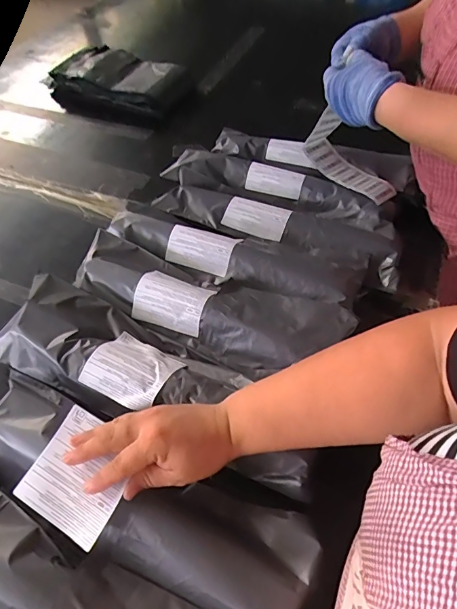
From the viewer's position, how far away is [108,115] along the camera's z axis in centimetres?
100.9

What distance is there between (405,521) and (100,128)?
36.27 inches

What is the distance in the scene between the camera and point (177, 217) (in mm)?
690

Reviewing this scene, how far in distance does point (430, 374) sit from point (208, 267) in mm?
348

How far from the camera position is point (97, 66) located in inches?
38.01

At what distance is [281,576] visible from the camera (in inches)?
14.75

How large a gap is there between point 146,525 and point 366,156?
0.68 metres

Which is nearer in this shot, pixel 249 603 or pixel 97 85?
pixel 249 603

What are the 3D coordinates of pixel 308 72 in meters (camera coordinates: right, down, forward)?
(0.277, -0.806, 1.482)

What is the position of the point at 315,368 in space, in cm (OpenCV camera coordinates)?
(7.9, 5.8, 38.7)

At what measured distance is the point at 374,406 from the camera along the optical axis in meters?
0.36

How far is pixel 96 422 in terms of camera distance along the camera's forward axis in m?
0.44

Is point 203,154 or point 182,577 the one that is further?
point 203,154

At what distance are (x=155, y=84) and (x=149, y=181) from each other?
265 millimetres

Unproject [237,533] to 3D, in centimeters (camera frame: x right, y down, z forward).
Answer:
(0.9, 22.0, 40.9)

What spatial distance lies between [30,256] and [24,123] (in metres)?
0.42

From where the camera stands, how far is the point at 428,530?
0.752 ft

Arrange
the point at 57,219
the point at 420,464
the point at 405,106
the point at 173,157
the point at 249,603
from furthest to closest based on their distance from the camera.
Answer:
the point at 173,157, the point at 57,219, the point at 405,106, the point at 249,603, the point at 420,464

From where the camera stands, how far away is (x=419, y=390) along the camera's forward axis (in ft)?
1.15

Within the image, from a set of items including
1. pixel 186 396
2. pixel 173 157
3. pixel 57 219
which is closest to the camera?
pixel 186 396

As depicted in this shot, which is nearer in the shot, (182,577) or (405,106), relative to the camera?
(182,577)

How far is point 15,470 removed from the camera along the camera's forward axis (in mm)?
446
